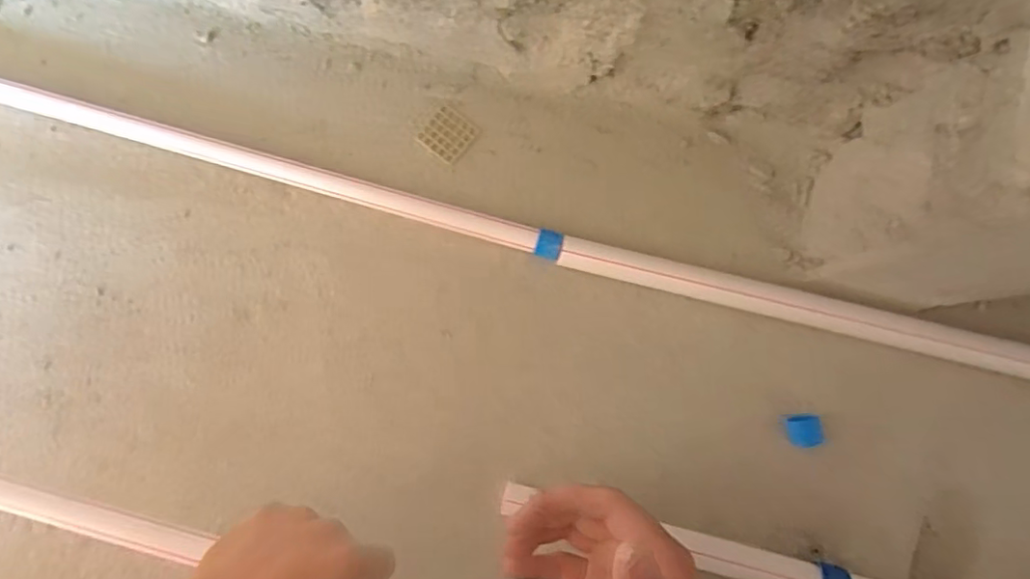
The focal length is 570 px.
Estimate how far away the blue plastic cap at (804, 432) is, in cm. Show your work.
Endpoints: (784, 430), (823, 430)
True size: about 3.1 cm
Apparent size = 823 - 784 = 39 px
Depth = focal length * true size / apparent size = 570 * 3.1 / 39 = 45.3 cm
